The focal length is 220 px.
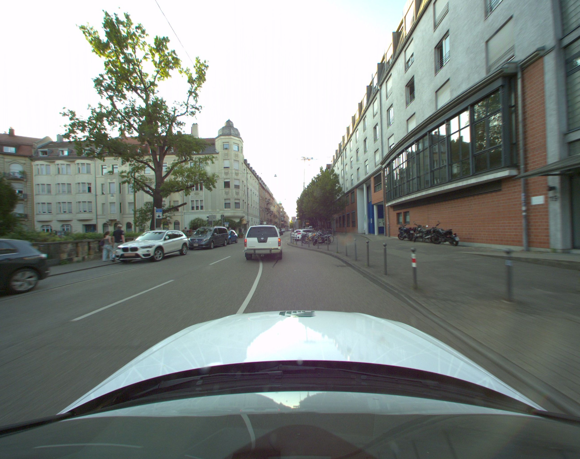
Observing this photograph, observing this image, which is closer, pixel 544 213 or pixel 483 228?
pixel 544 213

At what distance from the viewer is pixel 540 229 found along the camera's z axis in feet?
26.5

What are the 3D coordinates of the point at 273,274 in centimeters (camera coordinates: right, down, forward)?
(-70, 155, 745)

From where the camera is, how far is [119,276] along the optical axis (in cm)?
753

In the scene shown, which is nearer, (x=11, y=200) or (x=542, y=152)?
(x=542, y=152)

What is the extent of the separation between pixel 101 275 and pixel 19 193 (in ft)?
40.9

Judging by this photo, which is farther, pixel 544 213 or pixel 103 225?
pixel 103 225

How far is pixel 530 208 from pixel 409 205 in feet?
30.2

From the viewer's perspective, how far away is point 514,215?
907cm

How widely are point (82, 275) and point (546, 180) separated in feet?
55.9

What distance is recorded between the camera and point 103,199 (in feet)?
133

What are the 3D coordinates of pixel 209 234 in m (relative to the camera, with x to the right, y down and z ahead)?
(-7.02, 0.50, 17.91)

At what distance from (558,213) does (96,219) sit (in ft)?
186

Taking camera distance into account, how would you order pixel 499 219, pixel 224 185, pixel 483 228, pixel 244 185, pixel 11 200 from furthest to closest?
pixel 244 185 → pixel 224 185 → pixel 11 200 → pixel 483 228 → pixel 499 219

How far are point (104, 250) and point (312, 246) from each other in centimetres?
1280

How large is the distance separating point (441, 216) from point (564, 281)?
993cm

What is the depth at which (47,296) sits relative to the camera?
5312 millimetres

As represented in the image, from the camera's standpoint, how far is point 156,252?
1090cm

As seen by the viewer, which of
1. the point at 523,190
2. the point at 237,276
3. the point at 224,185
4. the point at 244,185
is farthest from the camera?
the point at 244,185

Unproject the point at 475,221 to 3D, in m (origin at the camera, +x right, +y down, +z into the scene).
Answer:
(9.22, -0.33, 11.05)

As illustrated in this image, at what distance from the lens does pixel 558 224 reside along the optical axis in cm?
755

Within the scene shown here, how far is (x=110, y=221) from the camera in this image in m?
40.4

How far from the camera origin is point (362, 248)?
1356 cm
